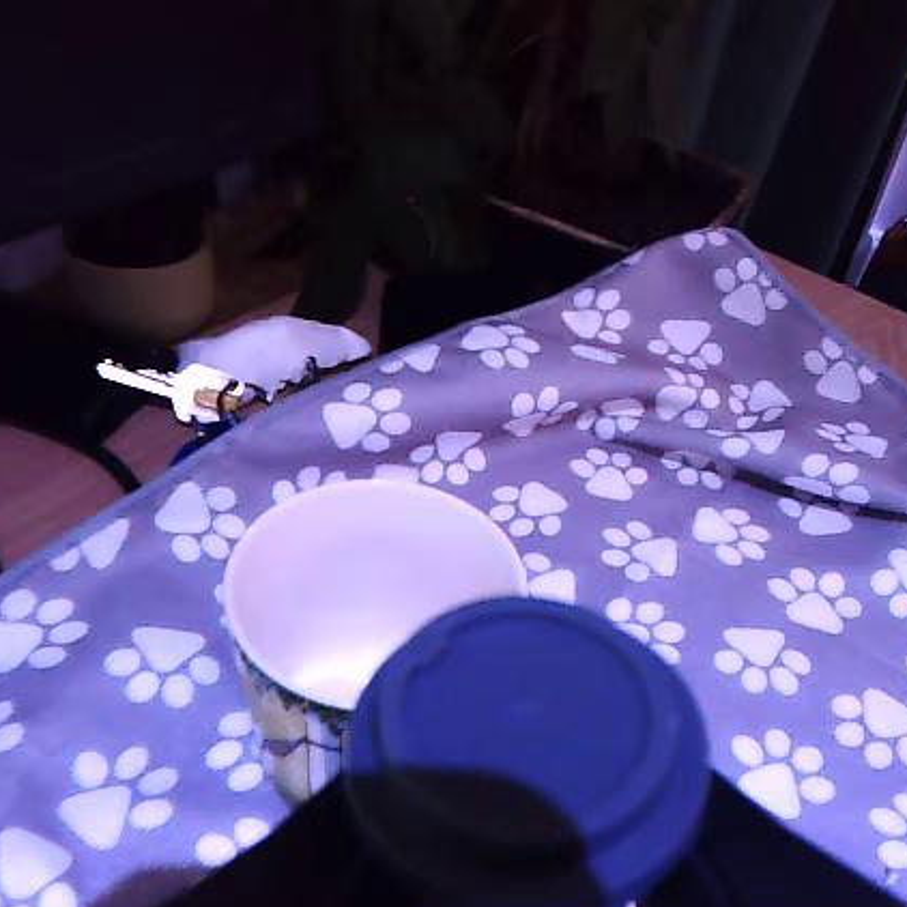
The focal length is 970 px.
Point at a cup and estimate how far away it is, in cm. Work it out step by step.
Pixel: (525, 779)
Edges: (375, 679), (652, 886)
Size in pixels = sqrt((652 - 375)**2 + (886 - 679)**2) = 346 px
Real size ~ 3.3 cm
Depth = focal length * real size / size in pixels = 970 * 3.3 / 346 = 9.3 cm
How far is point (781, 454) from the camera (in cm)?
40.7
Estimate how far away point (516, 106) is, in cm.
47.6
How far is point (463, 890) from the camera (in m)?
0.087
